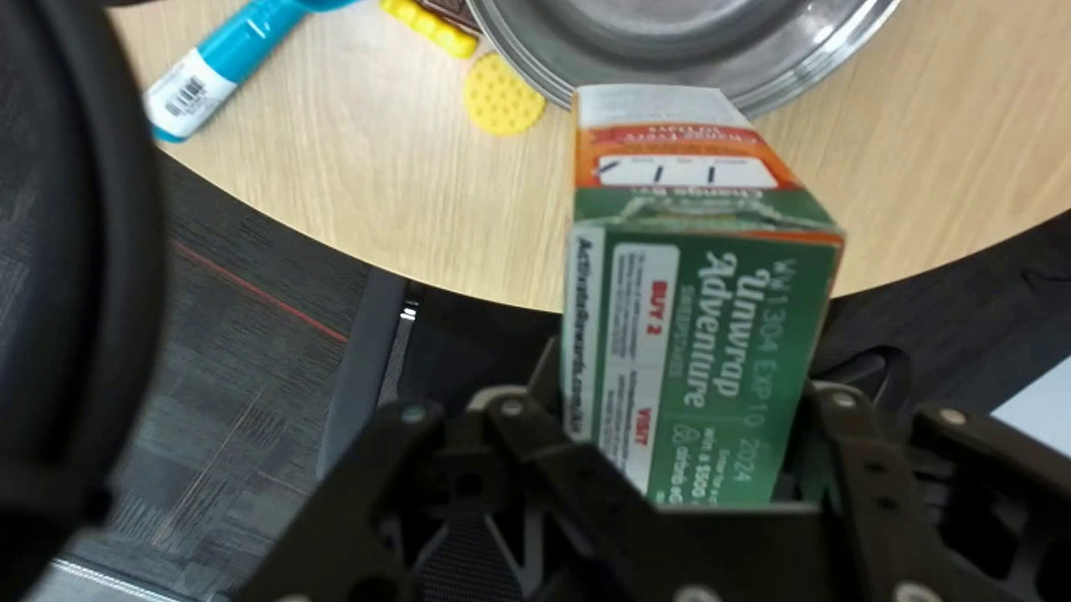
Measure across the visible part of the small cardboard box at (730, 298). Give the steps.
True size ≈ 4.8 cm
Edges: (565, 290), (827, 303)
Apparent size = √((827 - 565)² + (303 - 290)²) = 262 px
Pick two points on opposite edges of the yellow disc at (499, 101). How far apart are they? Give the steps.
True size ≈ 4.5 cm
Edges: (469, 72), (527, 127)
Apparent size = √((527 - 469)² + (127 - 72)²) = 80 px
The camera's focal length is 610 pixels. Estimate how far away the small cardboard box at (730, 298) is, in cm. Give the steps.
Distance from the camera = focal length · true size / apparent size = 610 · 4.8 / 262 = 11.2 cm
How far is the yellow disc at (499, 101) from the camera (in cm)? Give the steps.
Distance from the camera = focal length · true size / apparent size = 610 · 4.5 / 80 = 34.3 cm
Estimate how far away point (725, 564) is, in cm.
8.6
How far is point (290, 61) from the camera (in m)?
0.340
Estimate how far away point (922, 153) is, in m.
0.391
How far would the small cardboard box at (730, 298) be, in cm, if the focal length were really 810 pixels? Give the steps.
Distance from the camera = focal length · true size / apparent size = 810 · 4.8 / 262 = 14.8 cm
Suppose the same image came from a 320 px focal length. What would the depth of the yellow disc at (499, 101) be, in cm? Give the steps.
Distance from the camera = focal length · true size / apparent size = 320 · 4.5 / 80 = 18.0 cm
